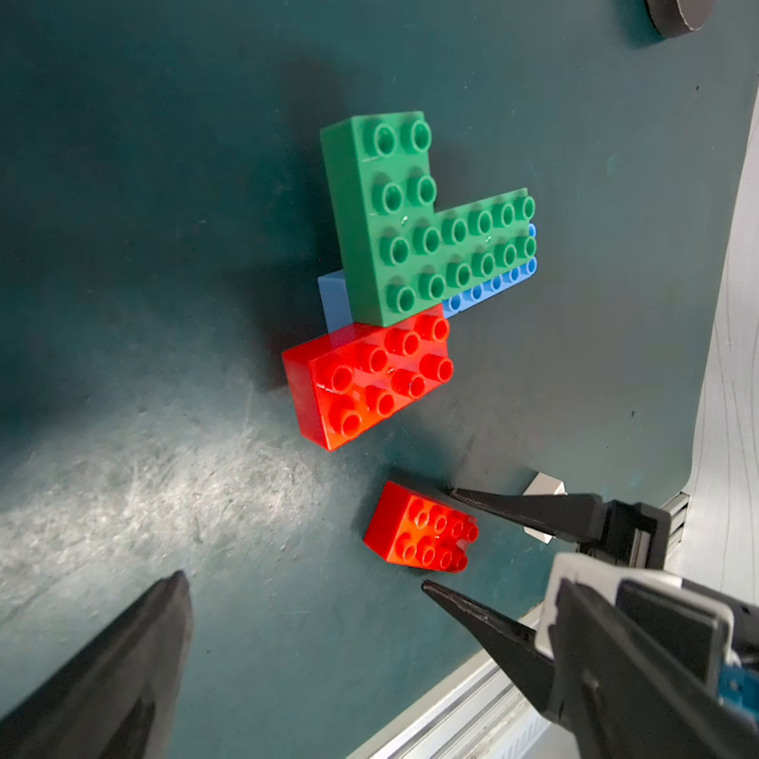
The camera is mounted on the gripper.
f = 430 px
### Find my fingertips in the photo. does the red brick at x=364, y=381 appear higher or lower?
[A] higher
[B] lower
A

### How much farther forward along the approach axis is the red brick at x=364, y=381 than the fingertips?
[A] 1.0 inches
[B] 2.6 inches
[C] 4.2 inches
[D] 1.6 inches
B

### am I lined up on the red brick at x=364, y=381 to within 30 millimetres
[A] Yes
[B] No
A

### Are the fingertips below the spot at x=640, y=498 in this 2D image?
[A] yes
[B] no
A

